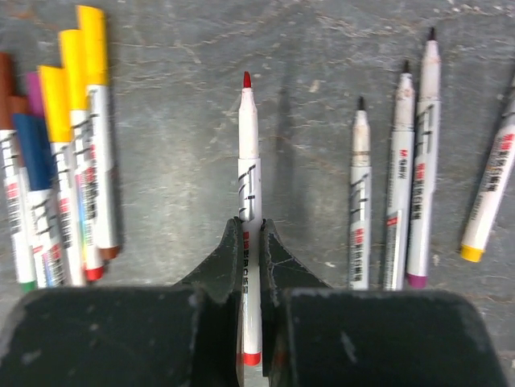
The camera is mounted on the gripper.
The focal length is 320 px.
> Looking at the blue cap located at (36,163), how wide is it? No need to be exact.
I'd put it at 1 cm.
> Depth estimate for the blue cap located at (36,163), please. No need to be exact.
It's 17 cm away.
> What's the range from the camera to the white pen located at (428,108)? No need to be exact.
16 cm from the camera.
